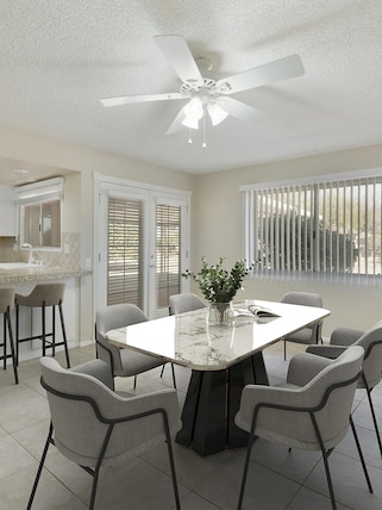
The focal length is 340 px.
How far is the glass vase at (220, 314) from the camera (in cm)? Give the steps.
Edges: (208, 314), (233, 314)
True size ≈ 18.5 cm
Size in pixels = 233 − 208 = 25 px
Distance from the camera = focal length × true size / size in pixels = 340 × 18.5 / 25 = 251.6 cm
